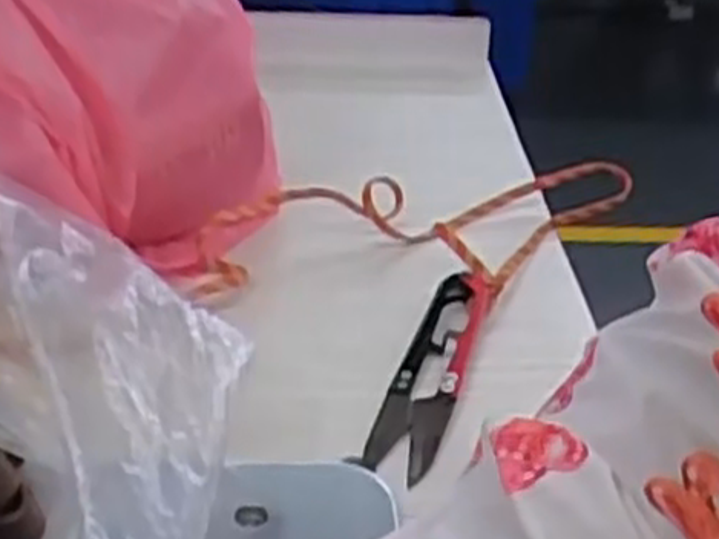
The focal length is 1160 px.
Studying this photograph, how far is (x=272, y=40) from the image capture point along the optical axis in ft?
2.04

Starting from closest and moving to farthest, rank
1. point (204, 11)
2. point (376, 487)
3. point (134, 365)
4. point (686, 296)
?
point (686, 296)
point (134, 365)
point (376, 487)
point (204, 11)

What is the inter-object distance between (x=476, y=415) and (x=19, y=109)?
6.95 inches

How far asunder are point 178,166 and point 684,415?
0.774 feet

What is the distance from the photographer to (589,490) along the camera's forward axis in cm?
21.5

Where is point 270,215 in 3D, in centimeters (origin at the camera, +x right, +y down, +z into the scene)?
(-3.4, -2.1, 44.7)

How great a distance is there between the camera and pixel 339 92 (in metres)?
0.60

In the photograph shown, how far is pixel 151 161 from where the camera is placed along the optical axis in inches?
16.15

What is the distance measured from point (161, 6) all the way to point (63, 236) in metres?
0.12

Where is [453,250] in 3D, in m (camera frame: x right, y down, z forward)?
(0.035, -0.007, 0.428)

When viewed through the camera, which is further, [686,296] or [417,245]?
[417,245]

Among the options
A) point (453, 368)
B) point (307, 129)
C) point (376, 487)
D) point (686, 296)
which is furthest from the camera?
point (307, 129)

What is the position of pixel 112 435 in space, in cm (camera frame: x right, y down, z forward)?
(-5.8, 3.9, 27.4)

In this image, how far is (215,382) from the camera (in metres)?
0.31

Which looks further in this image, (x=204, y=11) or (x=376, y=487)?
(x=204, y=11)

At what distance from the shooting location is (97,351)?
11.65 inches

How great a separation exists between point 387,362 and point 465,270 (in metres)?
0.06

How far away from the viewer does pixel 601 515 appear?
0.691ft

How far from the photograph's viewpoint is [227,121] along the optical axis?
0.43m

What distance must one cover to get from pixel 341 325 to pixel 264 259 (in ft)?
0.16

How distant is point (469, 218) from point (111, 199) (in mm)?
150

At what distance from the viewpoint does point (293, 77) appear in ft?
1.97

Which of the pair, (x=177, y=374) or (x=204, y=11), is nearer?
(x=177, y=374)
